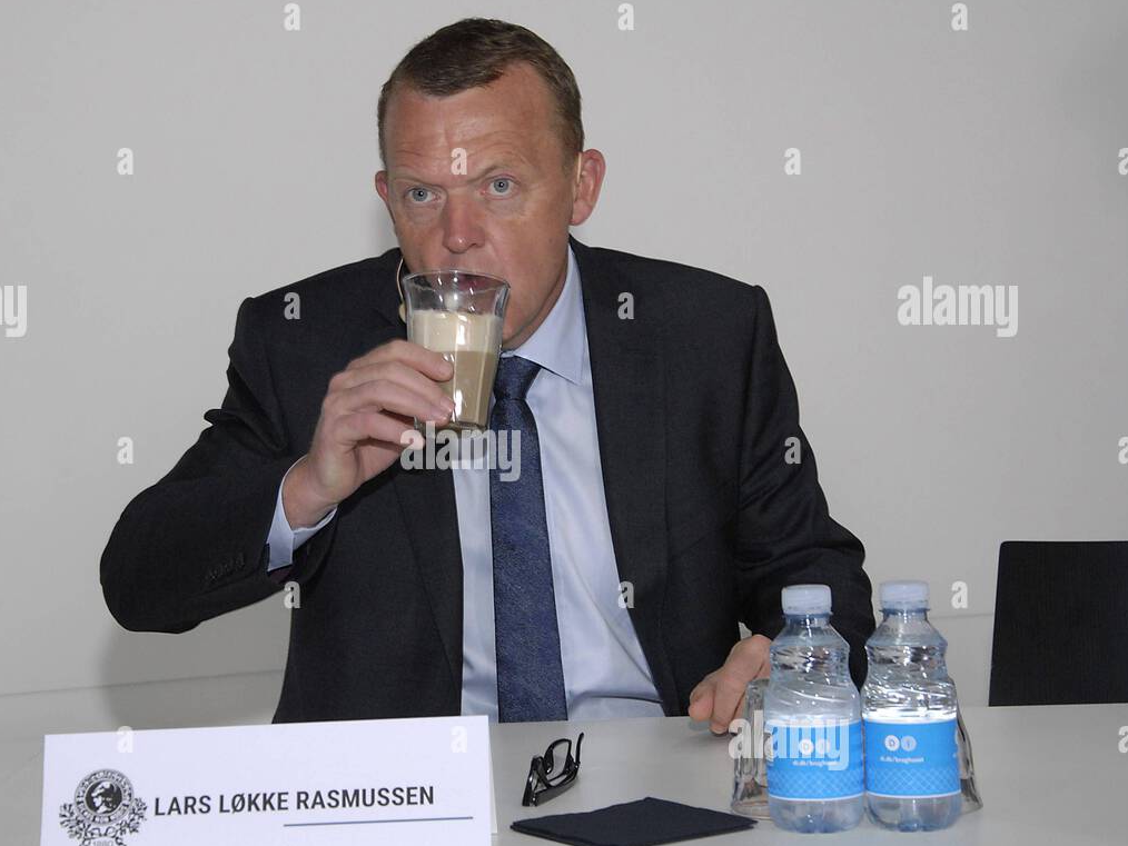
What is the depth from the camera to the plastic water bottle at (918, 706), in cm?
128.3
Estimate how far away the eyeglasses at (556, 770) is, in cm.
149.4
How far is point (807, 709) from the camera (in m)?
1.281
